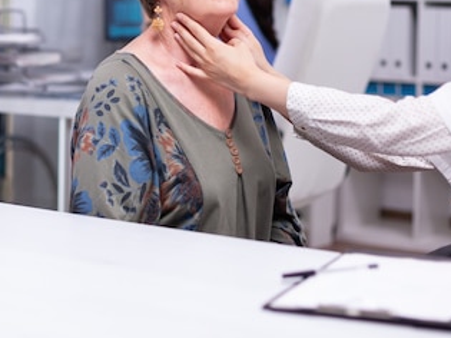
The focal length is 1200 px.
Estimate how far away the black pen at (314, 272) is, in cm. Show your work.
Edges: (282, 277), (379, 266)
True span parallel to the image plane ≈ 13.1 cm
Span in pixels = √((379 − 282)² + (277 − 266)²) = 98 px
Distance = focal length × true span ÷ span in pixels = 1200 × 13.1 ÷ 98 = 160.4 cm
